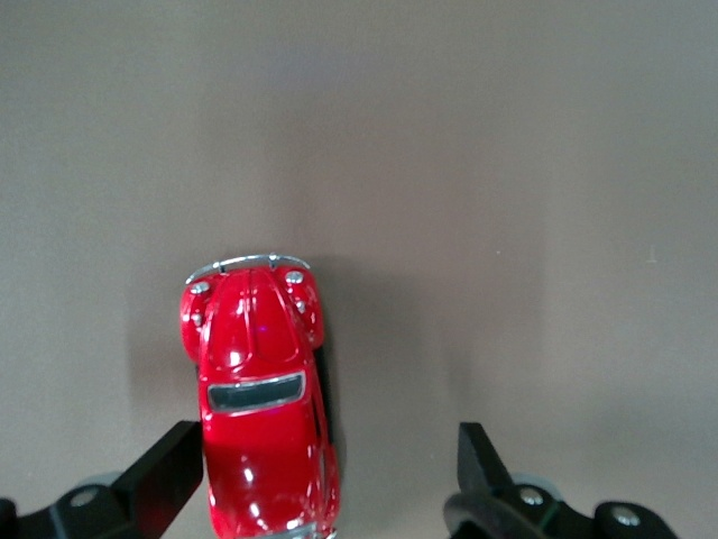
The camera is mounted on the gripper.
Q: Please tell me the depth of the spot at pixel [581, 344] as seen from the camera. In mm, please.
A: about 178 millimetres
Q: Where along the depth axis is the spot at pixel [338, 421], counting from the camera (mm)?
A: about 166 millimetres
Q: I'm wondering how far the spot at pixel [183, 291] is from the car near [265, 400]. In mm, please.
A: about 52 millimetres
